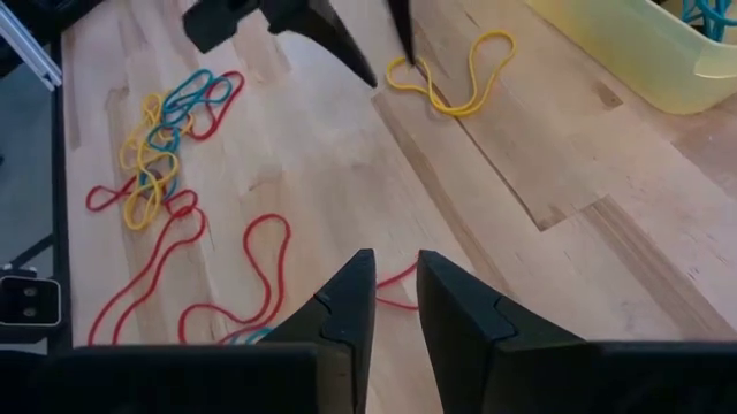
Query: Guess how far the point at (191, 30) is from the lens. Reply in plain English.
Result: Maybe 8.0 inches.
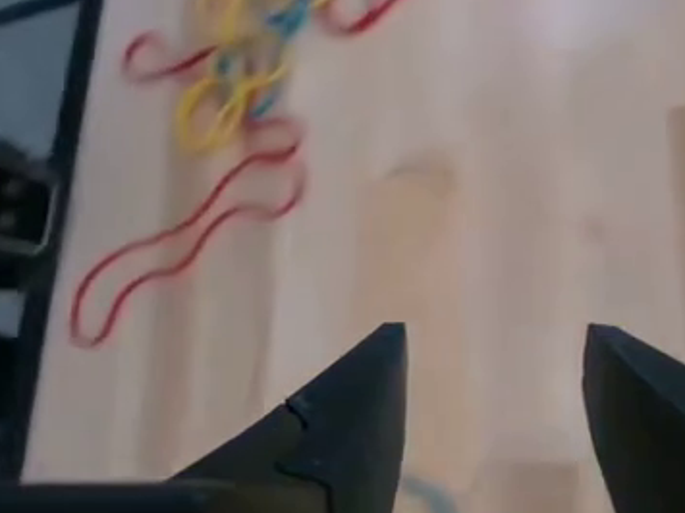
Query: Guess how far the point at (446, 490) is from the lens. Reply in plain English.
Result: Maybe 9.4 inches.
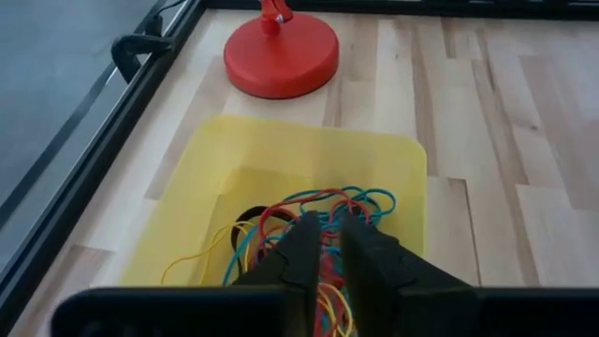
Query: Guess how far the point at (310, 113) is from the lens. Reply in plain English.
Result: Maybe 13.7 inches.
